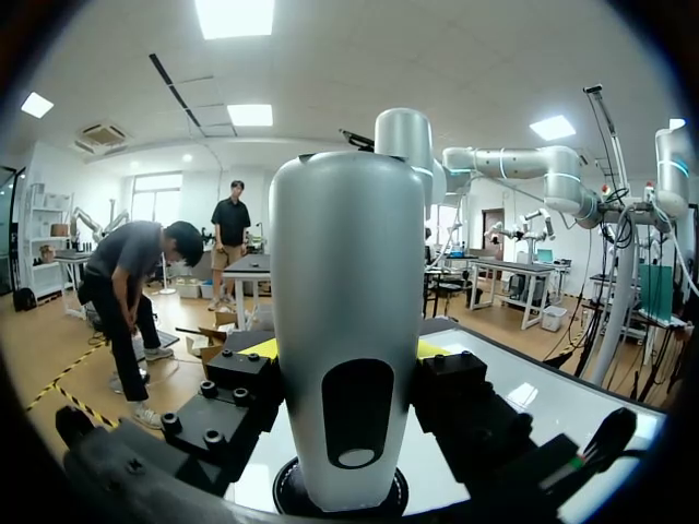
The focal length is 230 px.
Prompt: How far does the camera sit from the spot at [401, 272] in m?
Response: 0.07 m.

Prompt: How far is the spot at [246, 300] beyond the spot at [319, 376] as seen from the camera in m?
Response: 3.03 m.

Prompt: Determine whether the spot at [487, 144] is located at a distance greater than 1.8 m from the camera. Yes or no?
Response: Yes.

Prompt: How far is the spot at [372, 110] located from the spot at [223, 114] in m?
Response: 1.99 m.

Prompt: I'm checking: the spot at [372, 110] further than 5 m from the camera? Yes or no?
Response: No.

